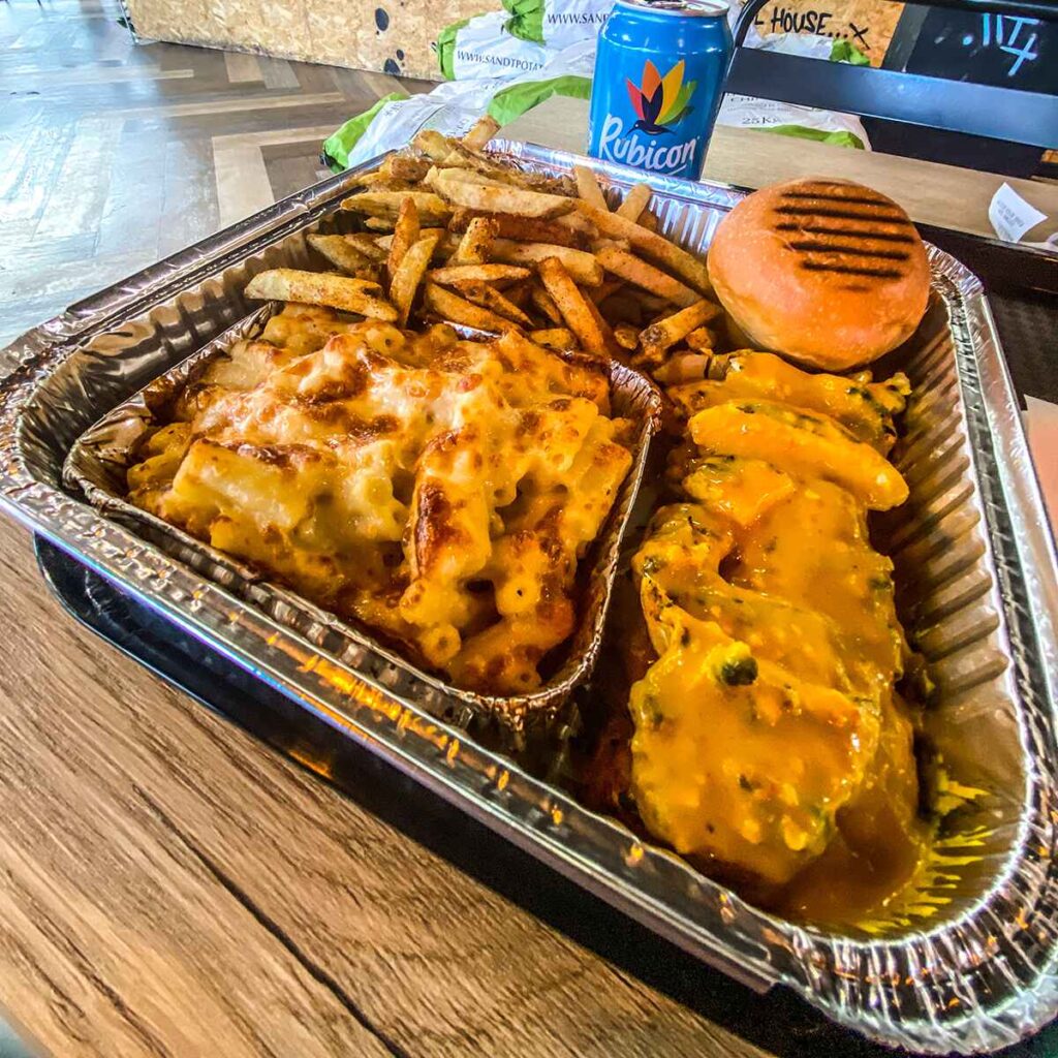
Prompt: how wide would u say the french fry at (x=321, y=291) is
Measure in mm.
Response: 12 mm.

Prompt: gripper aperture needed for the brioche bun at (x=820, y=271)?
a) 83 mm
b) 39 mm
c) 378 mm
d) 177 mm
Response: a

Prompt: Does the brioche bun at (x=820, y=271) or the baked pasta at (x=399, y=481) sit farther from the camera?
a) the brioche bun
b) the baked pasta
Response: a

